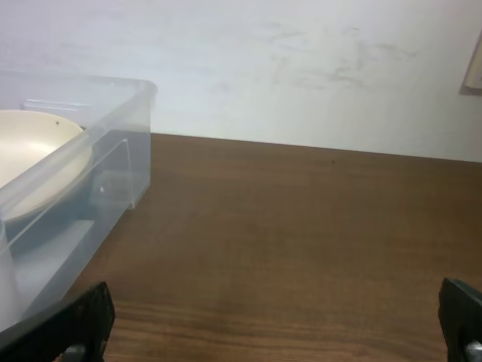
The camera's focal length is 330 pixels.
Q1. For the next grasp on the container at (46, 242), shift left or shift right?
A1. Left

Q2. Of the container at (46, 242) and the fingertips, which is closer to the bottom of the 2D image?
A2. The fingertips

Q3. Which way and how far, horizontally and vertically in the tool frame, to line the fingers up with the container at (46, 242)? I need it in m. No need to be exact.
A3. Left 0.17 m; down 0.07 m

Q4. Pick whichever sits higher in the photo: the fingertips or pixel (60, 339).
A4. The fingertips

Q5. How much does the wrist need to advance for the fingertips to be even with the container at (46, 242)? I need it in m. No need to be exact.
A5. 0.13 m

